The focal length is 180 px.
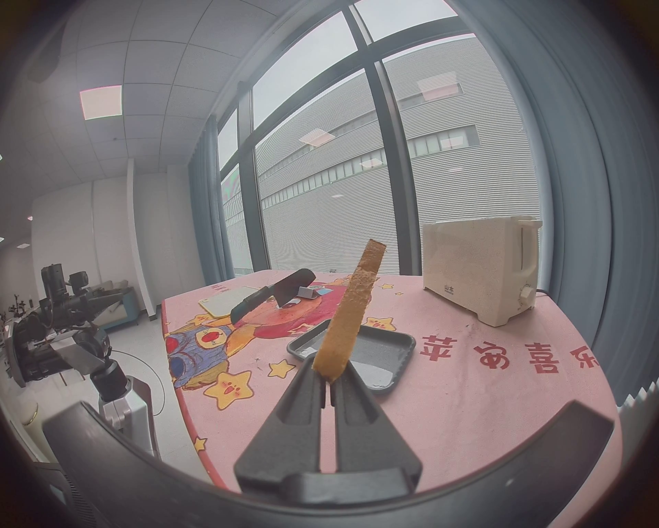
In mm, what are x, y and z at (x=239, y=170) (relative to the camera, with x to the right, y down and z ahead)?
(-959, -990, 1651)

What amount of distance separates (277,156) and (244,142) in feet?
1.926

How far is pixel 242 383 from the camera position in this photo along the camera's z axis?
185mm

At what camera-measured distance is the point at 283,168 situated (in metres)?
1.385

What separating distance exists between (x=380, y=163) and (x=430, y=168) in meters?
0.271

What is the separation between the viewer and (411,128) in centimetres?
68.6

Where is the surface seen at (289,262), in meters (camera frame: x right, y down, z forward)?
(-0.358, -0.010, 1.584)

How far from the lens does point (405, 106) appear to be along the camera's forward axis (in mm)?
670

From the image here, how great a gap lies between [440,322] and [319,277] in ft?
1.585

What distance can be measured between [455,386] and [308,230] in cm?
129.0

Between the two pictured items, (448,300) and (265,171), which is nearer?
(448,300)

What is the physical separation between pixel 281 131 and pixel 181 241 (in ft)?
9.422

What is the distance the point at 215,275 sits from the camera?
7.168 feet

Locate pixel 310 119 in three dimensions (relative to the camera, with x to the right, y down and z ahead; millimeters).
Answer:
(-137, -1062, 1090)

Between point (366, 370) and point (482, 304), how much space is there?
207mm

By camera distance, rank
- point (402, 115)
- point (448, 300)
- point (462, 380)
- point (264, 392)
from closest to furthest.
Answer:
point (462, 380) → point (264, 392) → point (448, 300) → point (402, 115)

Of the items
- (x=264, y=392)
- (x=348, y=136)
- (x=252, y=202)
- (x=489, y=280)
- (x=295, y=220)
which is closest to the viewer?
(x=264, y=392)

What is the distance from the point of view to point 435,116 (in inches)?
23.47

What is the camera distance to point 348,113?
2.931ft

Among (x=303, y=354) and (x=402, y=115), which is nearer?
(x=303, y=354)

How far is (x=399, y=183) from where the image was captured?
2.404 feet

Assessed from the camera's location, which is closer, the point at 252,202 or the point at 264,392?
the point at 264,392

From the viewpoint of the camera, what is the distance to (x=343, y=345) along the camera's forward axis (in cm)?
6.5
